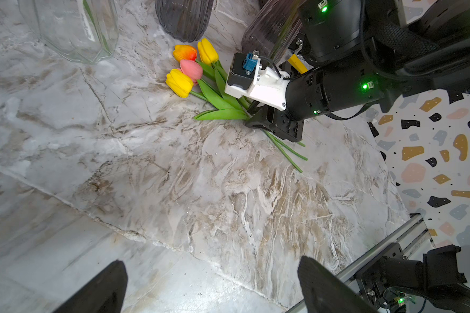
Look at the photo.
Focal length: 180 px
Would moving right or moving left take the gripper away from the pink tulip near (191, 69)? Right.
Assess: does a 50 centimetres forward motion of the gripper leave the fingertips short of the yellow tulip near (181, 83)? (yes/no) No.
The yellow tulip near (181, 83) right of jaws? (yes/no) No.
